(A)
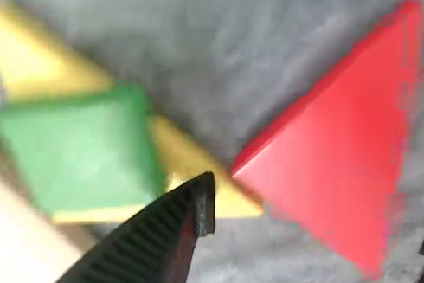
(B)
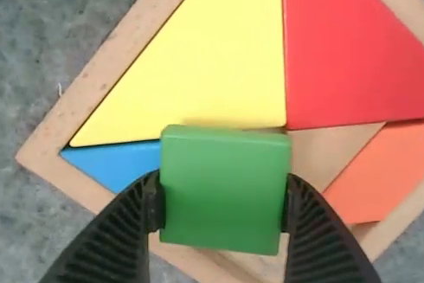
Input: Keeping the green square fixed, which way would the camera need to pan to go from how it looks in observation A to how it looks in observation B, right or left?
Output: left
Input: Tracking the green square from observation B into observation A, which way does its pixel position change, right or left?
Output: left
